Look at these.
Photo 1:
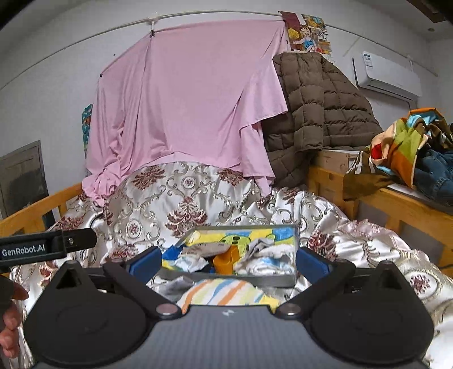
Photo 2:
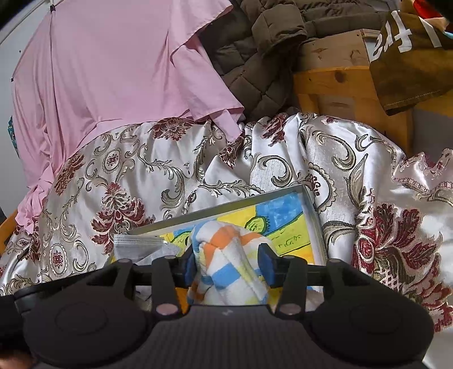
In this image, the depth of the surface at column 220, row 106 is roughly 518 mm.
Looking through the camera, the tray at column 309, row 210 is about 250 mm away.
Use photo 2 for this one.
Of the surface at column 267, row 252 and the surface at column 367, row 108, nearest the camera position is the surface at column 267, row 252.
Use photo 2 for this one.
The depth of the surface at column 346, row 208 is 200 mm.
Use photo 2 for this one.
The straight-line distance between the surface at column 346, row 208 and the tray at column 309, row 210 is 56 mm.
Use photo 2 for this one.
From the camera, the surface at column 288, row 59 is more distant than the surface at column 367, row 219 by 274 mm.
